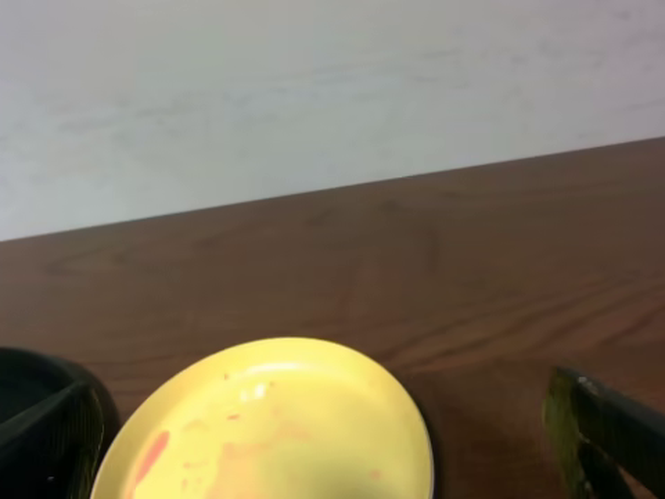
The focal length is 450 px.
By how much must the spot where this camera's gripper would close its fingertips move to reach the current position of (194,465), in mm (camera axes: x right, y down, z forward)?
(-82, 101, 183)

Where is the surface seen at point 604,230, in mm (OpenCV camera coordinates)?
(275, -19, 467)

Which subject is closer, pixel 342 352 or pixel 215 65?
pixel 342 352

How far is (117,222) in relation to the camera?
63.2cm

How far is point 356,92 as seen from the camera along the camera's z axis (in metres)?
0.572

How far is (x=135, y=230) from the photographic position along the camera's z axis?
0.613 m

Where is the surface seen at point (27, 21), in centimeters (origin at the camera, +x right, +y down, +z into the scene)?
(-35.4, -26.4, 49.6)

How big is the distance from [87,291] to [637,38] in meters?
0.726

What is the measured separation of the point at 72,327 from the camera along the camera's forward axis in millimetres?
432

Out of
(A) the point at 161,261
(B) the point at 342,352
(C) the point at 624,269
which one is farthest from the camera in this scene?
(A) the point at 161,261

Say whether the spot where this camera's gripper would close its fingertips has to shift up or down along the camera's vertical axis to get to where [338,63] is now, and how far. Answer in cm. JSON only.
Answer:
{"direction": "up", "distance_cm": 26.4}

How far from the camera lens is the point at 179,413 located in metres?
0.302

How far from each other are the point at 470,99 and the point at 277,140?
25.5 centimetres

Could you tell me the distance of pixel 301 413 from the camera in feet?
0.987

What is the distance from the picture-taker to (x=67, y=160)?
57.8cm

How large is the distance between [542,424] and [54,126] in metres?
0.618

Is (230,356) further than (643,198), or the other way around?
(643,198)

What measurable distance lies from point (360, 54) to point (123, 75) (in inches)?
11.48

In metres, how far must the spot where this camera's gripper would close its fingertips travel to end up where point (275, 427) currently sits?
0.219

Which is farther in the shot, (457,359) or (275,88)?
(275,88)

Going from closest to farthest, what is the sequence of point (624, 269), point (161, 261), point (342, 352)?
point (342, 352) → point (624, 269) → point (161, 261)

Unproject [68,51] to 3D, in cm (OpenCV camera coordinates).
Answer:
(-31.6, -23.6, 51.6)

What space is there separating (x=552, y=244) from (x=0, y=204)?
0.698 m

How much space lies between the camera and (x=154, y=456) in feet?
0.922

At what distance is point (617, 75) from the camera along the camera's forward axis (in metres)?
0.590

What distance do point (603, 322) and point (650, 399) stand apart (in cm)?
7.6

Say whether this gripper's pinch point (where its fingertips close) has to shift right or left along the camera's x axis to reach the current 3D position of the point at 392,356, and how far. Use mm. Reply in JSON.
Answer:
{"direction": "right", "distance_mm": 51}
